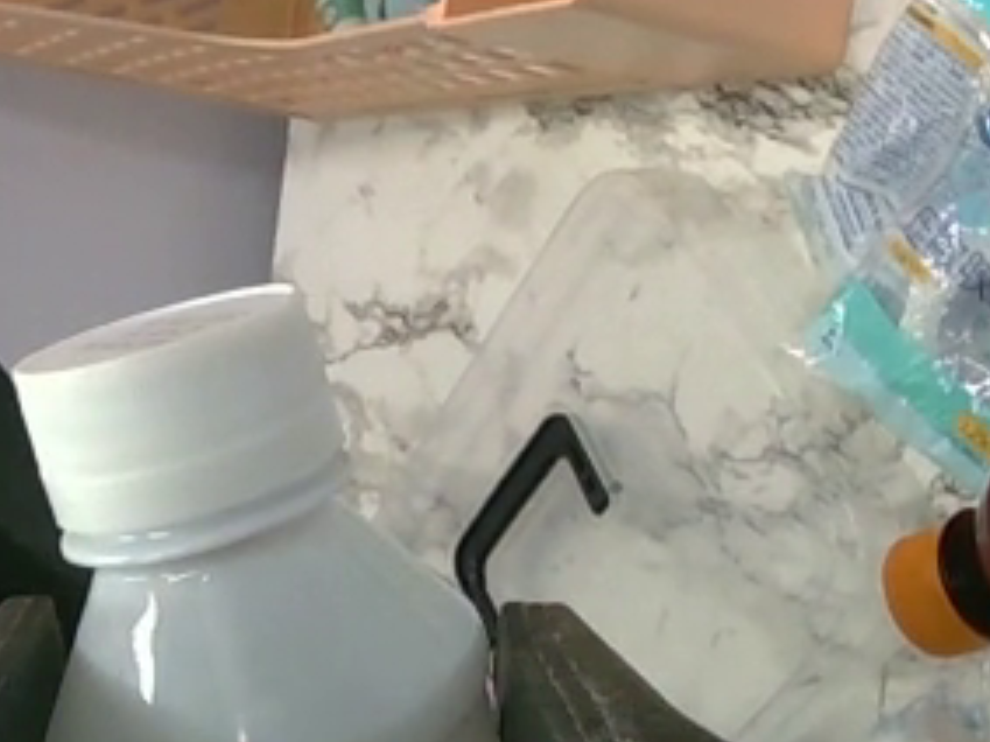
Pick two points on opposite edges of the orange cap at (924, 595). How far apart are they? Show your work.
Real span ≈ 2.6 cm
Edge pixels: (900, 539), (951, 655)
Apparent span = sqrt((951 - 900)^2 + (655 - 539)^2) = 127 px
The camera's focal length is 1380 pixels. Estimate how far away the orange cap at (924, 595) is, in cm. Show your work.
Depth = focal length * real span / apparent span = 1380 * 2.6 / 127 = 28.3 cm
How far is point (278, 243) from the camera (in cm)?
66.7
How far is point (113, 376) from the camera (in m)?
0.122
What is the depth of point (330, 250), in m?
0.618
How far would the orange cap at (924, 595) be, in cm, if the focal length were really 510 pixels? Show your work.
Depth = focal length * real span / apparent span = 510 * 2.6 / 127 = 10.4 cm
